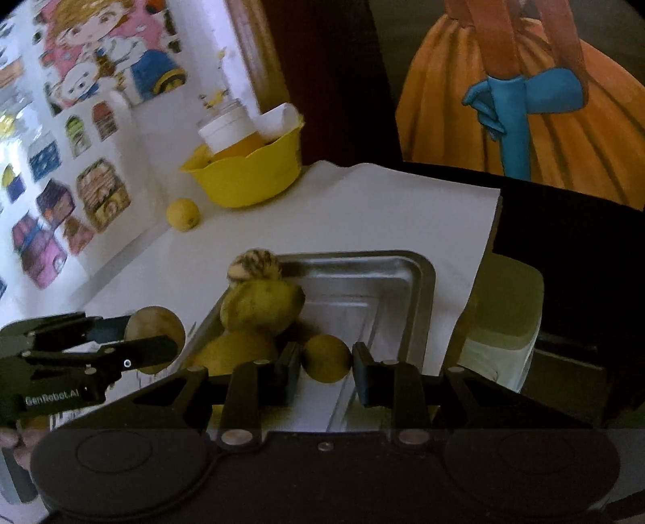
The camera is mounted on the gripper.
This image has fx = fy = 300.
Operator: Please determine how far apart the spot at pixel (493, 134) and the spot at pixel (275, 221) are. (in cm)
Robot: 46.6 centimetres
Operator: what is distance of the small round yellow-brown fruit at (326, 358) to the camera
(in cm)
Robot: 14.3 centimetres
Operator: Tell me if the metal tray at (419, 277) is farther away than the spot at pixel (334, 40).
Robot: No
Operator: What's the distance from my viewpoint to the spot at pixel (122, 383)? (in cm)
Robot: 24.9 centimetres
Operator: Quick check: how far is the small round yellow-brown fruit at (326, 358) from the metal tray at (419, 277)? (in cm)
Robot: 11.9 centimetres
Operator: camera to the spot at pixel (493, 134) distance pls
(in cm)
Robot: 48.7 centimetres
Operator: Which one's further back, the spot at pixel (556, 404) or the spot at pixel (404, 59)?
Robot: The spot at pixel (556, 404)
